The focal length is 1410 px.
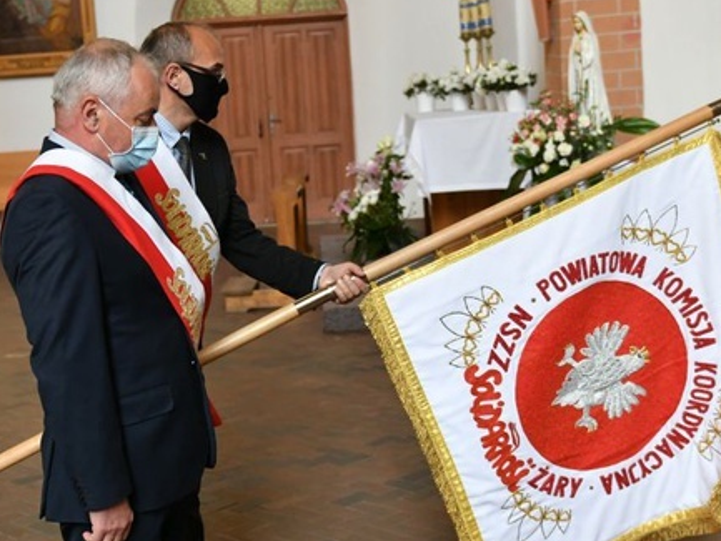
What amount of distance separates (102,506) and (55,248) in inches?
22.4

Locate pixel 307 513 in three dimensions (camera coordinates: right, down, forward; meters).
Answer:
(-0.21, 0.95, 5.51)

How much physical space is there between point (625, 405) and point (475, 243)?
677 mm

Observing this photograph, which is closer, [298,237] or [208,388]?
[208,388]

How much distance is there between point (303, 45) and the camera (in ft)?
51.9

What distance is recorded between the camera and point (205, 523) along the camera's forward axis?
544 cm

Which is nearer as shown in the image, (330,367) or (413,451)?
(413,451)

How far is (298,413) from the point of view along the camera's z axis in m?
7.18

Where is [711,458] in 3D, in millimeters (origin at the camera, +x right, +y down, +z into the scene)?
(1049, 563, 4258)

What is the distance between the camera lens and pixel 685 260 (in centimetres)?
416

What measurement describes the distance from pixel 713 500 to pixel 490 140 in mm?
5623

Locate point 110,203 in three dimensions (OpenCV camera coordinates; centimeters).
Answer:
(-56, -15, 314)

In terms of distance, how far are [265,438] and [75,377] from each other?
3.80 metres

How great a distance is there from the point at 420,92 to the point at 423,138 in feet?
8.24

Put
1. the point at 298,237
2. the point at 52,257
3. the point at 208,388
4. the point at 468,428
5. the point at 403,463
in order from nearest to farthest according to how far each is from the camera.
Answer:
the point at 52,257
the point at 468,428
the point at 403,463
the point at 208,388
the point at 298,237

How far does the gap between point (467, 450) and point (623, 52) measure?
5917 mm

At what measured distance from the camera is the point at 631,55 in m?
9.31

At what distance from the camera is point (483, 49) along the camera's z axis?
12888mm

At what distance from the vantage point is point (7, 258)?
3.07 meters

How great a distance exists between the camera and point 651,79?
921 cm

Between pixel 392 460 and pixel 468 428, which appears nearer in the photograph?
pixel 468 428

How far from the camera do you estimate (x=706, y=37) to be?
905 cm

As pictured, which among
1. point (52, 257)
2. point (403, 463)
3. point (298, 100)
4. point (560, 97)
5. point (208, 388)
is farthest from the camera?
point (298, 100)
